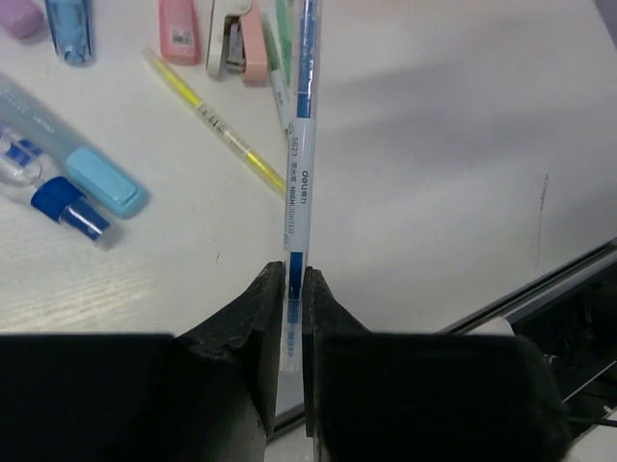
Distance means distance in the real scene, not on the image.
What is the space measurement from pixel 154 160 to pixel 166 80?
60mm

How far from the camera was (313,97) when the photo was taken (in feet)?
0.427

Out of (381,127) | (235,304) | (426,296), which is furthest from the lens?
(381,127)

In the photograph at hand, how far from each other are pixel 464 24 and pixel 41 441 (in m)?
0.458

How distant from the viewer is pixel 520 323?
12.39 inches

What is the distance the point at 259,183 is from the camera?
10.65 inches

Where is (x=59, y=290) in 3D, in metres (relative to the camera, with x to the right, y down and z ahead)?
(-0.143, 0.032, 0.215)

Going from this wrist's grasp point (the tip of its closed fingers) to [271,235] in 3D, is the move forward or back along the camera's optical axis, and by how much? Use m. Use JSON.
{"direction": "forward", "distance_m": 0.115}

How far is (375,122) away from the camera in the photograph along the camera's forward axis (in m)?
0.316

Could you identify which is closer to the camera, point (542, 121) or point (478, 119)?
point (478, 119)

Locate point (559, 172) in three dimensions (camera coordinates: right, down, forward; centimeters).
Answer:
(25.6, -6.3, 38.2)

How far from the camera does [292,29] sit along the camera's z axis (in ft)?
0.966

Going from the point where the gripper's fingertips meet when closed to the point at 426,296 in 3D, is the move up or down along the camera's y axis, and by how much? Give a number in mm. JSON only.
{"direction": "down", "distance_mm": 32}

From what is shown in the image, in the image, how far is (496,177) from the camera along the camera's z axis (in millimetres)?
350

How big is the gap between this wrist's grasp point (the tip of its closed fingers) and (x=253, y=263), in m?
0.112

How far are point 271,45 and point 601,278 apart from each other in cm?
37.1

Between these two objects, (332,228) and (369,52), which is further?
(369,52)

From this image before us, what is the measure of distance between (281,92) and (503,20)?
0.288m

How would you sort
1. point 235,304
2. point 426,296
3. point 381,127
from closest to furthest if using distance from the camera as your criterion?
point 235,304, point 426,296, point 381,127

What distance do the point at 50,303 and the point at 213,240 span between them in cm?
9.8

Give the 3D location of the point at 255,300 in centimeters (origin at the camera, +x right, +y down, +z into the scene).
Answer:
(-1.5, 1.8, 10.5)

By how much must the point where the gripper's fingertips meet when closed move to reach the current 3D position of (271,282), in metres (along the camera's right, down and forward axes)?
(-0.006, -0.001, -0.028)

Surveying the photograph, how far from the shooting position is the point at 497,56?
1.275 ft

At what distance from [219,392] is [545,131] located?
1.450ft

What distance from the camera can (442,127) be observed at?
0.341 m

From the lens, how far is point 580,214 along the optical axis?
1.243ft
